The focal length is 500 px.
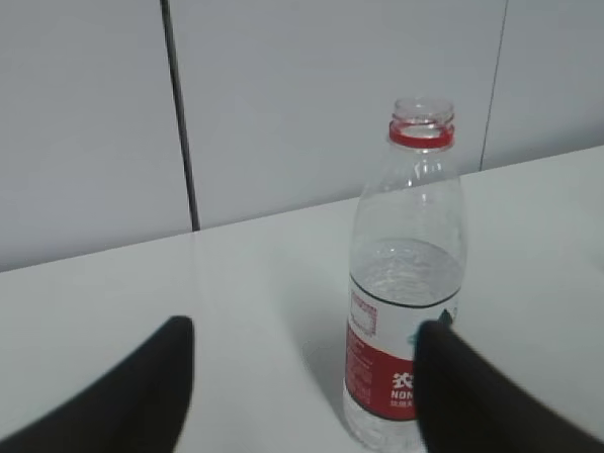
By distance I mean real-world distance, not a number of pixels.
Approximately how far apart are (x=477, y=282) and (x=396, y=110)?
0.844ft

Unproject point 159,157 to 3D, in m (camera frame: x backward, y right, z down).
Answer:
(-0.510, -0.147, -0.071)

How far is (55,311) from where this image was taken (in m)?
0.44

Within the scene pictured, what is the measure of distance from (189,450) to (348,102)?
0.39 meters

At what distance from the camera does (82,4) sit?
423 mm

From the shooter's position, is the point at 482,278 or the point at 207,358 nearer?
the point at 207,358

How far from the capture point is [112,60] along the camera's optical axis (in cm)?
45.2

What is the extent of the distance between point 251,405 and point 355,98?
36.0 centimetres

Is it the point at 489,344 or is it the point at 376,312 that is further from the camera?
the point at 489,344

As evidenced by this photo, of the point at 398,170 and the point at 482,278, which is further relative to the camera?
the point at 482,278

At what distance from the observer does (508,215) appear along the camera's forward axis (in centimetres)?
54.8

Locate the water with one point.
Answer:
(406, 276)

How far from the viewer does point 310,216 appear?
1.869 feet

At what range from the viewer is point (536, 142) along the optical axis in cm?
70.7

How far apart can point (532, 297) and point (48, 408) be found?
1.254 ft

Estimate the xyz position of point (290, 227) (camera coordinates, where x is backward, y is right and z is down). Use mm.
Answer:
(-553, -12, 1)

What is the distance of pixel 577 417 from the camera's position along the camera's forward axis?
32.2cm

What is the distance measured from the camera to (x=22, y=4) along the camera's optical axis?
0.41m
